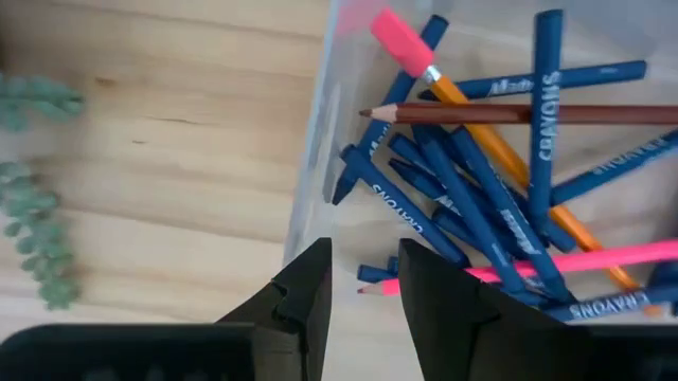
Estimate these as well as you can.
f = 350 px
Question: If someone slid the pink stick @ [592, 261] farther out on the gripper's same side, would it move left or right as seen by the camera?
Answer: right

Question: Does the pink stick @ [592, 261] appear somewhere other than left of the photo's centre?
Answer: yes

